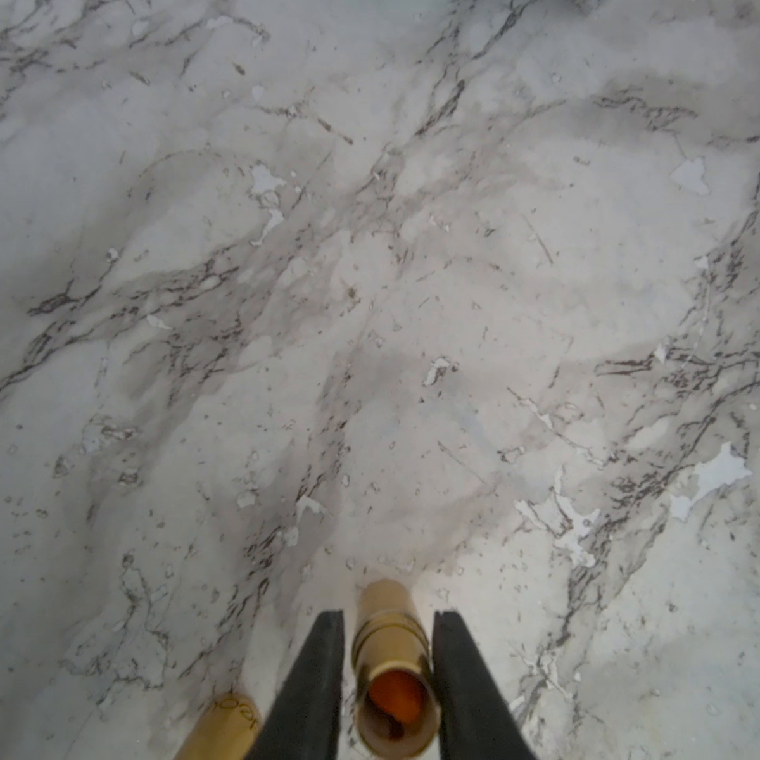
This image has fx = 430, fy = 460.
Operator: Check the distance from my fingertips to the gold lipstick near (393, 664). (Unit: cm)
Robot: 1.7 cm
